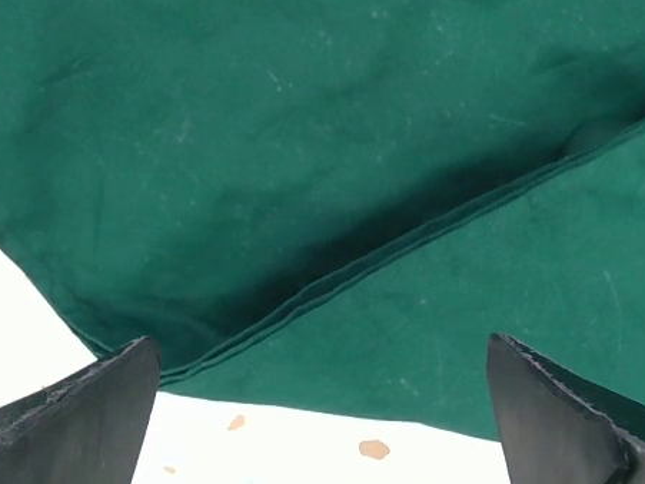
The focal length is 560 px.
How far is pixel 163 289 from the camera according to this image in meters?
0.256

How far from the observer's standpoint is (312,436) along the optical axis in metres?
0.295

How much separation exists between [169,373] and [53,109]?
0.373 feet

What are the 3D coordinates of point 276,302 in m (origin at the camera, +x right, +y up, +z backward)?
(-0.021, -0.029, -0.263)

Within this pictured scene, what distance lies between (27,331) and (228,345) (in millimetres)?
105

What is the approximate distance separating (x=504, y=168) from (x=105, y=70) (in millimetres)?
174

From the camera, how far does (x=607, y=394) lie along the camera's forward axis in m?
0.098

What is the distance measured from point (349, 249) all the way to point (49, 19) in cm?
15.1

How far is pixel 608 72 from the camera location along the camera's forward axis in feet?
0.787

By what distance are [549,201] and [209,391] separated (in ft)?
0.499

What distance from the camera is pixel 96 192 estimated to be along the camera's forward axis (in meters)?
0.239

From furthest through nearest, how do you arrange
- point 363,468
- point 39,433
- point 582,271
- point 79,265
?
point 363,468 > point 79,265 > point 582,271 > point 39,433

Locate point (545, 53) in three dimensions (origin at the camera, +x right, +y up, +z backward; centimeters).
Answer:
(9.6, 8.1, -23.5)

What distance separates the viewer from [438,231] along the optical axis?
21.5 centimetres

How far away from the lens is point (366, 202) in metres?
0.251

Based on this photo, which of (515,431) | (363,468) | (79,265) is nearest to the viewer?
(515,431)

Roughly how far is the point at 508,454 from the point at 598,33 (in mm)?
191

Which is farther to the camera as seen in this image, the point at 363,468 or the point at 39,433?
the point at 363,468

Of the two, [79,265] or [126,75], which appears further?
[79,265]

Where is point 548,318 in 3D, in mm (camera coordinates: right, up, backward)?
(94, -32, -227)

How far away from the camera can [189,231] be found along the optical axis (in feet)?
0.814

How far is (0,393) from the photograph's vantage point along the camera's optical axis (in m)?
0.269
